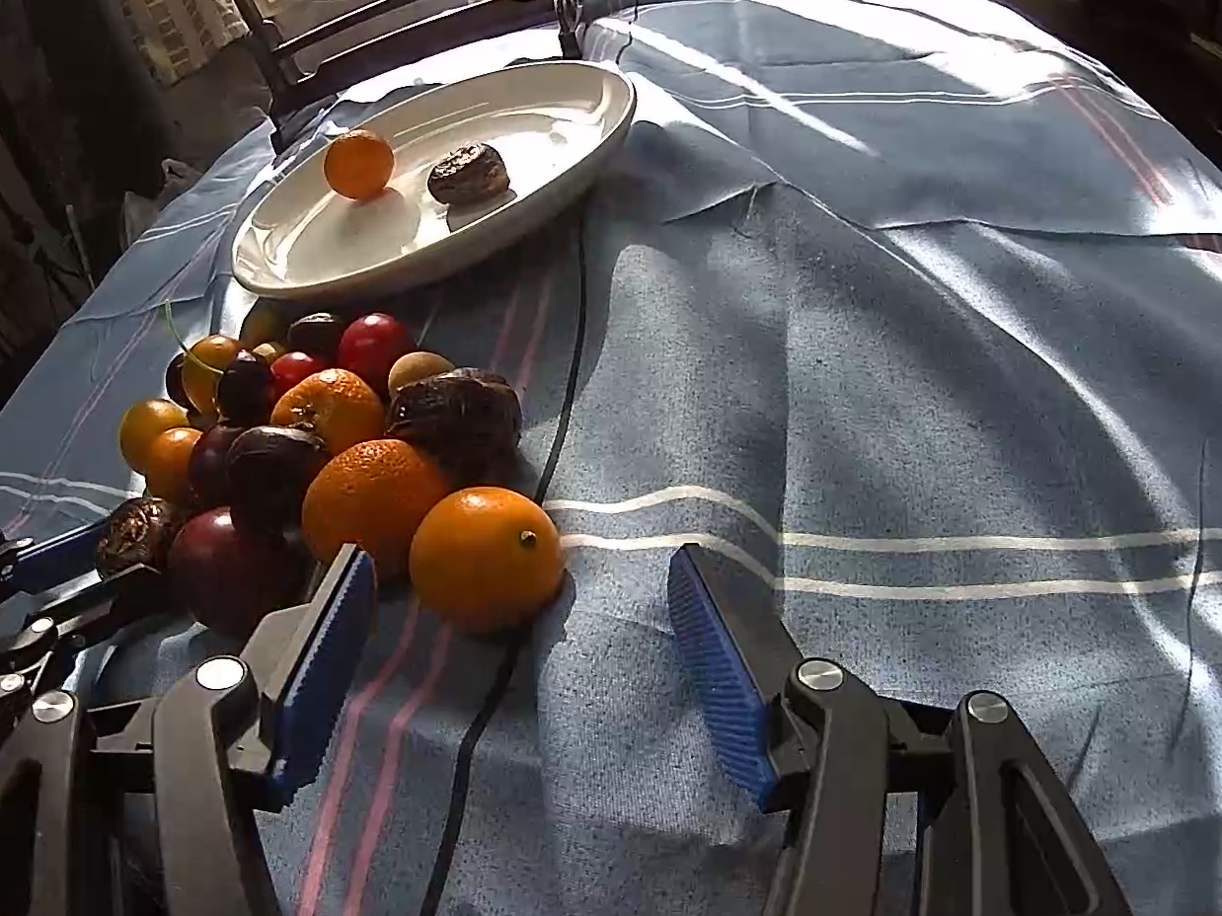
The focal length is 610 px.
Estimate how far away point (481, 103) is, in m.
0.41
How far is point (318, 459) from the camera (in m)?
0.17
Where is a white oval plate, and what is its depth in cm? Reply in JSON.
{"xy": [556, 118], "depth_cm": 36.3}
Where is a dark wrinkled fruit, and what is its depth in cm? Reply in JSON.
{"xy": [270, 467], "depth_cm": 17.2}
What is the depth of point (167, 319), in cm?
39.2
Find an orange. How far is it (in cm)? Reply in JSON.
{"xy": [484, 556], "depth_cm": 13.9}
